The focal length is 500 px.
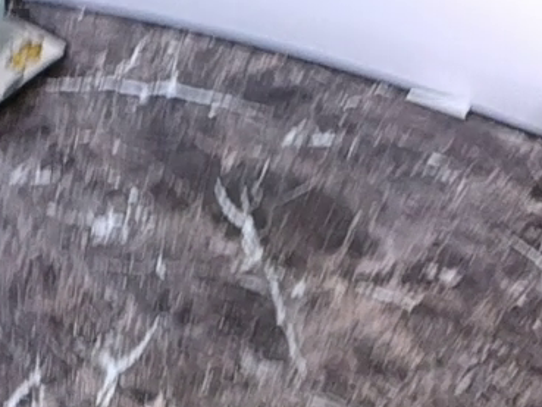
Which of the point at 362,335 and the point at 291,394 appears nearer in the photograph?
the point at 291,394

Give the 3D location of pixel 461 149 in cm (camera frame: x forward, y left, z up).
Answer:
(41.4, -16.5, 4.7)

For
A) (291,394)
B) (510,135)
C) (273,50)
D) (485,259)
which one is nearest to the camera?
(291,394)

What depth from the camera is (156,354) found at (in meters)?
0.320

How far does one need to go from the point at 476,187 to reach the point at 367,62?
0.179m

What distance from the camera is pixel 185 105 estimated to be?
45.9 centimetres

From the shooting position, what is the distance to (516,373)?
0.977ft

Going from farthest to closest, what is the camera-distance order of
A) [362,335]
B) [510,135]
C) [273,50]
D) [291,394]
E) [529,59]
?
1. [273,50]
2. [510,135]
3. [529,59]
4. [362,335]
5. [291,394]

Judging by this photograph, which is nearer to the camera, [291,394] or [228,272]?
[291,394]

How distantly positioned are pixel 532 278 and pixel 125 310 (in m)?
0.298

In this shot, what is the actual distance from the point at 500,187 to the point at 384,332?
165 mm

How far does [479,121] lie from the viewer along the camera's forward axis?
1.420 ft

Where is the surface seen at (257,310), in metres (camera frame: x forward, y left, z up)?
(0.337, 0.009, -0.073)

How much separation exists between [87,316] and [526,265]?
0.326m

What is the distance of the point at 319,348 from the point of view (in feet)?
1.045

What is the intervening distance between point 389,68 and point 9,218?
1.264ft

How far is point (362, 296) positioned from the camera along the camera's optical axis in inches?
13.37

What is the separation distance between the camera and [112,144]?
0.435 metres

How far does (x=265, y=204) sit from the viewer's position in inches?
15.28

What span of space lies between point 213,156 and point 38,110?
0.661 ft

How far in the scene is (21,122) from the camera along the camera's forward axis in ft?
1.515

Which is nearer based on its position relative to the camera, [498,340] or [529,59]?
[498,340]

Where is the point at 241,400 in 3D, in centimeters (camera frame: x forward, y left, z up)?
(30.1, 1.8, -12.4)
